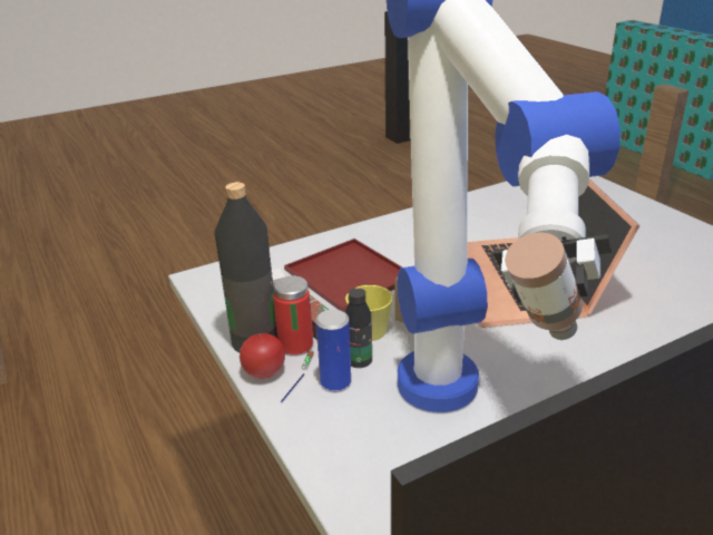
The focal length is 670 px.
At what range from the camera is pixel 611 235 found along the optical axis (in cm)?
125.2

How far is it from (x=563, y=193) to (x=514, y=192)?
1.079 meters

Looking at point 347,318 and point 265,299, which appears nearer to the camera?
point 347,318

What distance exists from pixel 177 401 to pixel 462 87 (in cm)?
169.8

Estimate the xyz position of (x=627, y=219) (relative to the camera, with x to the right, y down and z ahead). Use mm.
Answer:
(489, -87, 1216)

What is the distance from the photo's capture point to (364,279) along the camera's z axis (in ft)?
4.658

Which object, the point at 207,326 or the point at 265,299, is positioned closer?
the point at 265,299

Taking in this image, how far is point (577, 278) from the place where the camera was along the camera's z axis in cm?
66.1

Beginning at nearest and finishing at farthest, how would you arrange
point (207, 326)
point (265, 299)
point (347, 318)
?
1. point (347, 318)
2. point (265, 299)
3. point (207, 326)

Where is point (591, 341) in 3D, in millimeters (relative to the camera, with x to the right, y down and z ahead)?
(423, 134, 1217)

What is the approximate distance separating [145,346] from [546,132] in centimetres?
208.2

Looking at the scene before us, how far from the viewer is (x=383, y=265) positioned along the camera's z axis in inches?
57.68

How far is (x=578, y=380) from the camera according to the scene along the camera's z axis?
112.7 centimetres

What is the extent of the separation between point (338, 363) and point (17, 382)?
174.2 centimetres

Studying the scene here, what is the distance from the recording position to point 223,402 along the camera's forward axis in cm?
224.3

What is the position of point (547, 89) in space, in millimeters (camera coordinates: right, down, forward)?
(224, -208, 790)

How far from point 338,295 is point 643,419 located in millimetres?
720

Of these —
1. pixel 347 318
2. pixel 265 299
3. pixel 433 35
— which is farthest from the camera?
pixel 265 299

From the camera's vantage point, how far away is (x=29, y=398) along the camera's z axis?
7.517ft

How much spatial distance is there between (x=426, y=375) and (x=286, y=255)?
56.0cm

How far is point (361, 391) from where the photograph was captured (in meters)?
1.119

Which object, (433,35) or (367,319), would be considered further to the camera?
(367,319)

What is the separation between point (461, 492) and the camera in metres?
0.636
